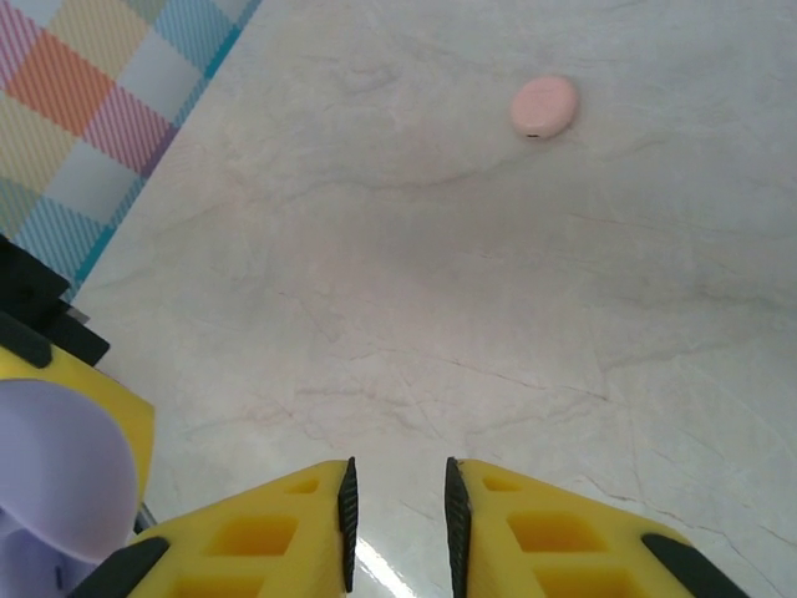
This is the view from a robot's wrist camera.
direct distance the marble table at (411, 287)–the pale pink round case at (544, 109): 164 millimeters
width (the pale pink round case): 50 millimeters
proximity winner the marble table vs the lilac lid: The lilac lid
